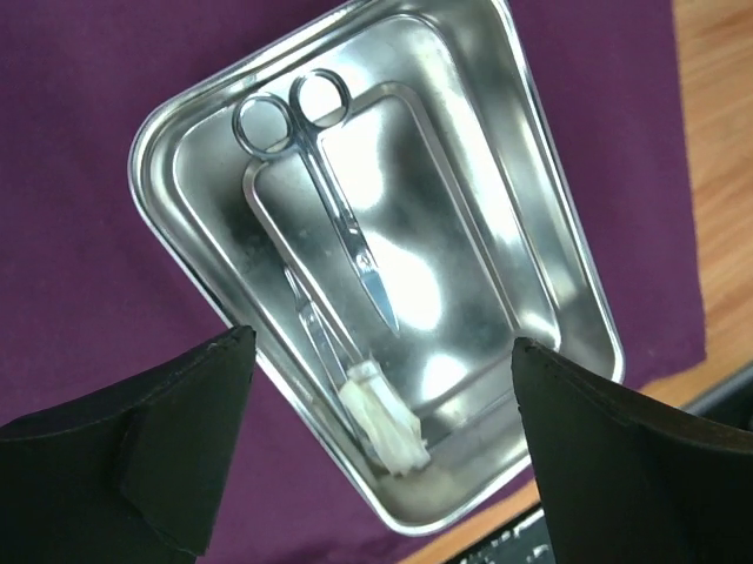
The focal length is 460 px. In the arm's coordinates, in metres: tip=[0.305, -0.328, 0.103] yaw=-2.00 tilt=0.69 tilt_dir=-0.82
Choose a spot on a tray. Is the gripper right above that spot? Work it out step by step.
Tray: pixel (442, 159)
Going straight down, the gripper lands at: (329, 280)
Error right in the image ≈ 0.059 m
Error up in the image ≈ 0.061 m
Image right, in the arm's axes = (cos(yaw), sin(yaw)) = (cos(-2.00), sin(-2.00)) = (-0.416, -0.909)
Image up, in the arm's axes = (-sin(yaw), cos(yaw)) = (0.909, -0.416)
Move = error right * image right + error up * image up = 0.059 * (-0.416, -0.909) + 0.061 * (0.909, -0.416) = (0.031, -0.079) m
Goal = tip + move = (0.305, -0.328) + (0.031, -0.079) = (0.336, -0.407) m
Length of the move = sqrt(0.031^2 + (-0.079)^2) = 0.085 m
Lined up (within 0.02 m)? 0.085 >= 0.02, so no
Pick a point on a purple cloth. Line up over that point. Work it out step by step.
Purple cloth: pixel (98, 306)
Going straight down, the gripper lands at: (329, 280)
Error right in the image ≈ -0.105 m
Error up in the image ≈ -0.006 m
Image right, in the arm's axes = (cos(yaw), sin(yaw)) = (cos(-2.00), sin(-2.00)) = (-0.416, -0.909)
Image up, in the arm's axes = (-sin(yaw), cos(yaw)) = (0.909, -0.416)
Move = error right * image right + error up * image up = -0.105 * (-0.416, -0.909) + (-0.006) * (0.909, -0.416) = (0.038, 0.098) m
Goal = tip + move = (0.305, -0.328) + (0.038, 0.098) = (0.343, -0.230) m
Length of the move = sqrt(0.038^2 + 0.098^2) = 0.105 m
Lined up before the move (within 0.02 m)? 0.105 >= 0.02, so no
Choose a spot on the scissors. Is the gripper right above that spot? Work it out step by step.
Scissors: pixel (304, 132)
Going straight down, the gripper lands at: (329, 280)
Error right in the image ≈ -0.012 m
Error up in the image ≈ 0.072 m
Image right, in the arm's axes = (cos(yaw), sin(yaw)) = (cos(-2.00), sin(-2.00)) = (-0.416, -0.909)
Image up, in the arm's axes = (-sin(yaw), cos(yaw)) = (0.909, -0.416)
Move = error right * image right + error up * image up = -0.012 * (-0.416, -0.909) + 0.072 * (0.909, -0.416) = (0.070, -0.019) m
Goal = tip + move = (0.305, -0.328) + (0.070, -0.019) = (0.375, -0.347) m
Length of the move = sqrt(0.070^2 + (-0.019)^2) = 0.073 m
Lined up (within 0.02 m)? 0.073 >= 0.02, so no
